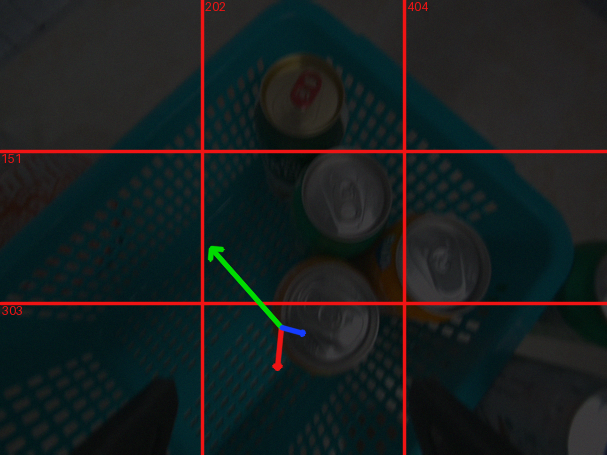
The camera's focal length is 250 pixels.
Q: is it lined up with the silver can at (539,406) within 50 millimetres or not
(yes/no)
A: no
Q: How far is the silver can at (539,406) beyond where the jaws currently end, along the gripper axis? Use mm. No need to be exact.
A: about 12 millimetres
